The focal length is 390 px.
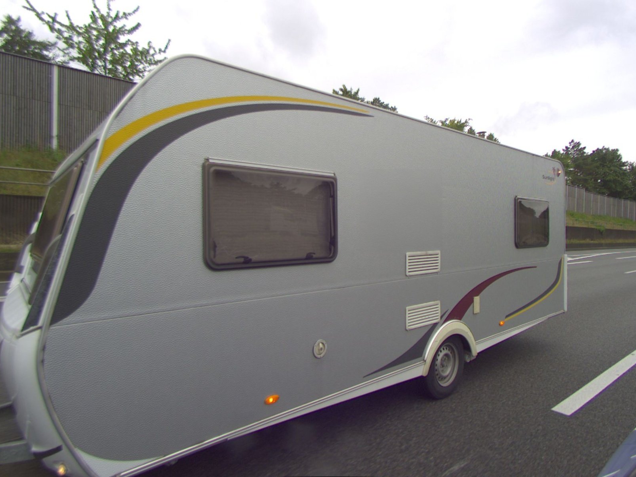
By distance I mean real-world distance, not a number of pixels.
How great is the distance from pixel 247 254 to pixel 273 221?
0.25 metres

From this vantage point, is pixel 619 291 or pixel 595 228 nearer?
pixel 619 291

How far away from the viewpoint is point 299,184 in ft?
8.23

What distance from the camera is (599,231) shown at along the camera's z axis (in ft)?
178

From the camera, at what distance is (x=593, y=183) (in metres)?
68.6

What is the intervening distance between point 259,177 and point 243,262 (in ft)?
1.62

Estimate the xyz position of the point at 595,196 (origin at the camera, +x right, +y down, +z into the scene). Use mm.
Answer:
(49845, -7176, 69430)

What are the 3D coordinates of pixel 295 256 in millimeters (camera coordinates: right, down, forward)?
(-146, 113, 2508)

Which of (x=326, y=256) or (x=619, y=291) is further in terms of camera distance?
(x=619, y=291)

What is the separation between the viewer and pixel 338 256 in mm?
2761

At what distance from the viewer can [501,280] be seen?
13.8ft

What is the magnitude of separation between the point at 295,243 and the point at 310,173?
1.50ft

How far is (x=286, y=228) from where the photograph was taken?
2483 millimetres

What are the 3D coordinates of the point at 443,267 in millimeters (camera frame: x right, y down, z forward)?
(1121, 251, 3520)

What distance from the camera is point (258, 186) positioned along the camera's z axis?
2.35 metres

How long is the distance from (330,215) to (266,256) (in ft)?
2.12

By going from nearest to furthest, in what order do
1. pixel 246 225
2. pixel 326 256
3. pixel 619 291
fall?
pixel 246 225
pixel 326 256
pixel 619 291

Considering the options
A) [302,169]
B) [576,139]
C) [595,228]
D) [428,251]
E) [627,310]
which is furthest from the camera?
[576,139]

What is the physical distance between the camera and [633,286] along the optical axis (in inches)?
458

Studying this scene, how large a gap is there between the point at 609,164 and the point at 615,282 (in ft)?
269

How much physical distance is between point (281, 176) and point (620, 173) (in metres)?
96.8

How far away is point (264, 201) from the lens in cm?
236

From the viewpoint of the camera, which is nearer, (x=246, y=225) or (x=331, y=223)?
(x=246, y=225)
